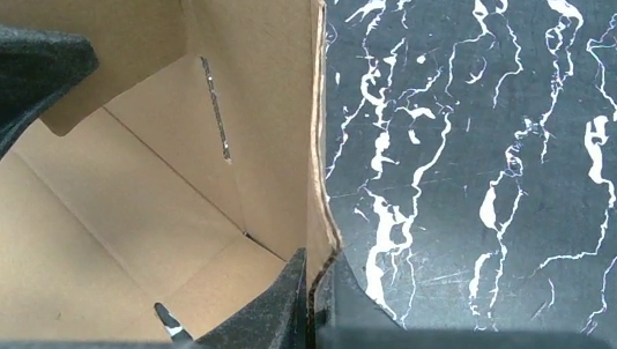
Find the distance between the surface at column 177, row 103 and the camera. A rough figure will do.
Somewhere near 23 centimeters.
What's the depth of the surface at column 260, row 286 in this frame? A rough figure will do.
I'd say 26 centimeters.
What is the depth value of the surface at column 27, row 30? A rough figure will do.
That's 13 centimeters.
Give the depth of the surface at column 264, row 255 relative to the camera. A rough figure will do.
27 centimeters or so.
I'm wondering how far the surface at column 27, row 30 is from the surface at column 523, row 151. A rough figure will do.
About 26 centimeters, straight-line.
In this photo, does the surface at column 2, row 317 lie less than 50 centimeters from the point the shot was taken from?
Yes
